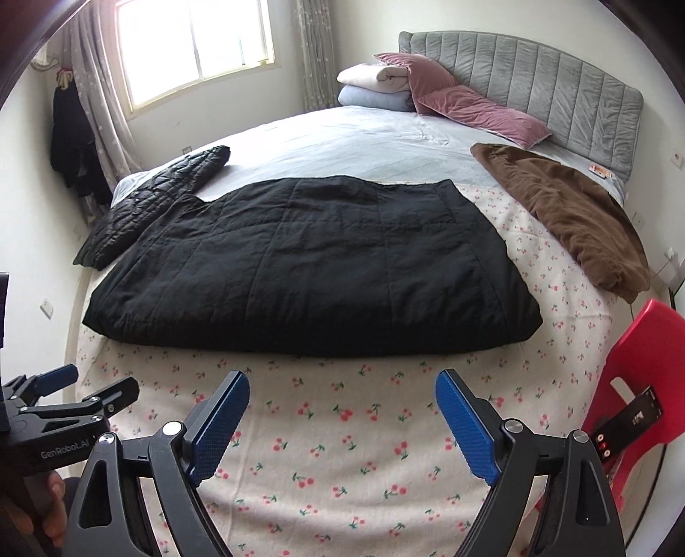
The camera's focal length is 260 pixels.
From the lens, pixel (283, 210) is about 37 cm away.
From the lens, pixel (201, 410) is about 8 cm away.
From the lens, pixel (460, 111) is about 102 cm away.
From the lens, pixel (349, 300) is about 25 cm away.
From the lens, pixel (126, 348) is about 29 cm away.
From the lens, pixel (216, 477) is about 18 cm away.
